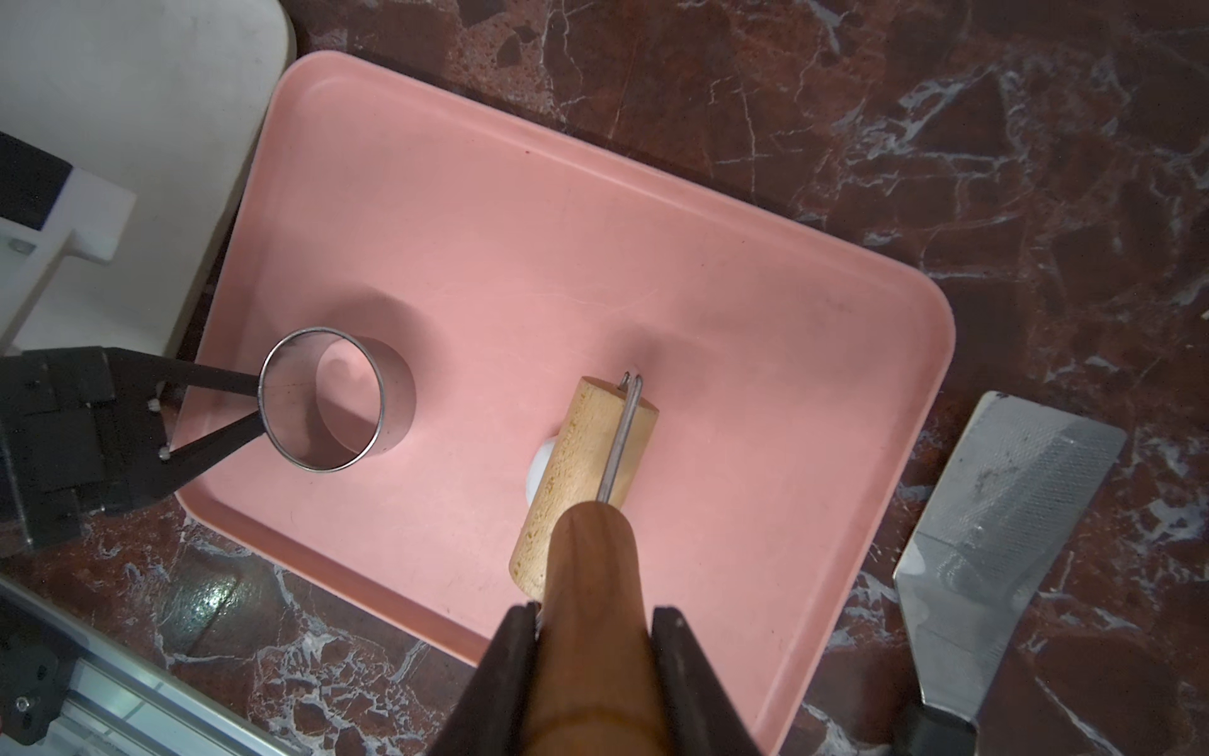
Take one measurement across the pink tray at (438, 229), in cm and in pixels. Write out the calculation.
True span ≈ 27.4 cm
Edge pixels: (450, 653), (636, 162)
Apparent span = √((636 - 450)² + (653 - 162)²) = 525 px
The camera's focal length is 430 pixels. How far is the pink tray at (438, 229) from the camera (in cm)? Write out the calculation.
Depth = focal length × true span / apparent span = 430 × 27.4 / 525 = 22.4 cm
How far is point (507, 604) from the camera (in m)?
0.247
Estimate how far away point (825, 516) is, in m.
0.224
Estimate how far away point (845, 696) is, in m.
0.230
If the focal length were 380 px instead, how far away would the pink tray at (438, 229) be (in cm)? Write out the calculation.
Depth = focal length × true span / apparent span = 380 × 27.4 / 525 = 19.8 cm
